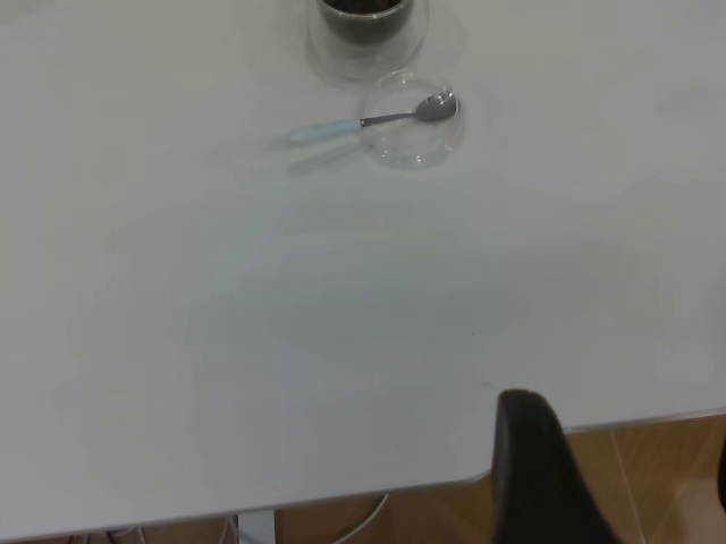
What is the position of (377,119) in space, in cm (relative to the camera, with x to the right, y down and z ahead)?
(0.5, -13.1, 56.4)

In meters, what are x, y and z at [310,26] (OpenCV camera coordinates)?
(-0.053, -0.223, 0.613)

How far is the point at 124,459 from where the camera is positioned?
466 millimetres

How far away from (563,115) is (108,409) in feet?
1.351

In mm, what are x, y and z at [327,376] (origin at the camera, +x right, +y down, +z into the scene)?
(-30, 68, 484)

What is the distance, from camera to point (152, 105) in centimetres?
58.4

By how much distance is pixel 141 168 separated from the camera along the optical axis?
56.0 cm

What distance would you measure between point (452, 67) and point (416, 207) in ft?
0.456

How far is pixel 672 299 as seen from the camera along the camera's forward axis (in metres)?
0.499

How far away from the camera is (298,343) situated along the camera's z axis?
1.624 feet

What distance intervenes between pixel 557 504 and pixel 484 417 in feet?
0.084

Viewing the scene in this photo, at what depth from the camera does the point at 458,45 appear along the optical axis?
598 mm

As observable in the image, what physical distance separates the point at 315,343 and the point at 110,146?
9.56 inches

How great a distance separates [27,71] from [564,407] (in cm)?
51.9

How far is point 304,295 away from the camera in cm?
51.0

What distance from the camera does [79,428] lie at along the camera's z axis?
0.476 m

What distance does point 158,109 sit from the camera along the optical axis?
583 mm

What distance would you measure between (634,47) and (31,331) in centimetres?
52.9
